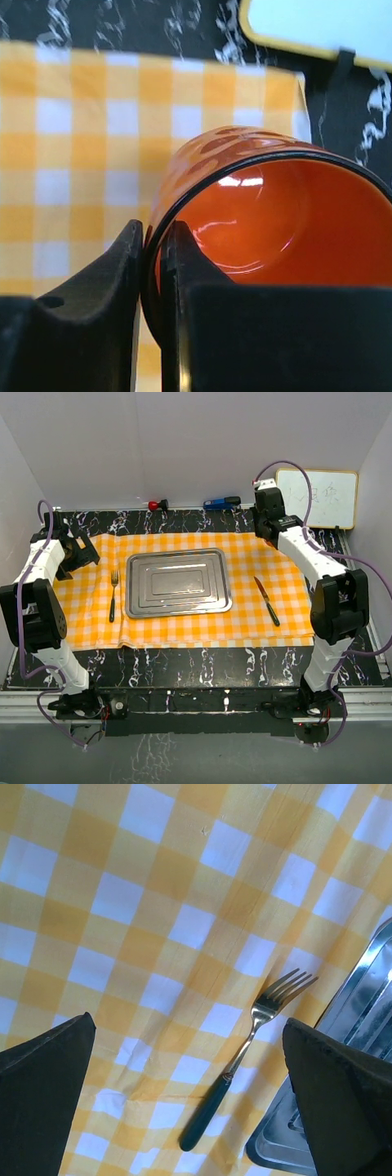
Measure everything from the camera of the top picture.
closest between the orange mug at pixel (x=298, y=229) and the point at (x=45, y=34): orange mug at pixel (x=298, y=229)
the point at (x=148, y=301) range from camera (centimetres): 12.3
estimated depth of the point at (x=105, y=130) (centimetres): 29.2
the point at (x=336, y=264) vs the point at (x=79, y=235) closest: point at (x=336, y=264)
